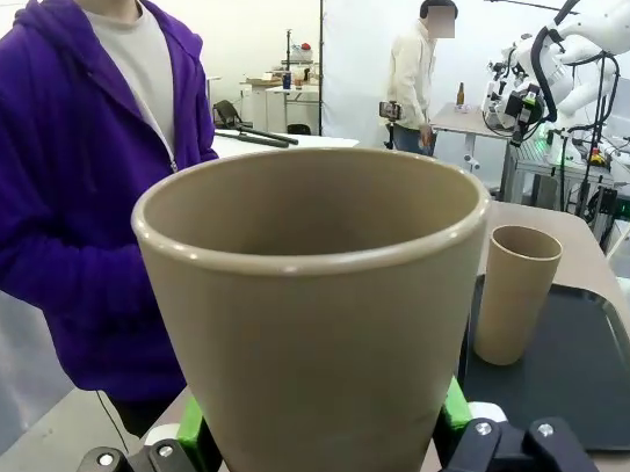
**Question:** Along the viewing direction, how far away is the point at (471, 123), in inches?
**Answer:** 87.5

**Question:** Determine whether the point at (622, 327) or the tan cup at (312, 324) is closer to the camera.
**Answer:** tan cup at (312, 324)

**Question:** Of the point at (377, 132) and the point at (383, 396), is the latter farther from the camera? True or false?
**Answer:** false

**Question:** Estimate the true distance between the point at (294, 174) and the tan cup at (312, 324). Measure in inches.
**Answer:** 2.7

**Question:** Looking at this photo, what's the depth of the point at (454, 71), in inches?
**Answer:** 119.9

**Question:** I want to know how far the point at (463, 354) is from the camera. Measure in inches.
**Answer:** 19.4

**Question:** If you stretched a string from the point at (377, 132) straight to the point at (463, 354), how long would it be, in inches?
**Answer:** 119.3

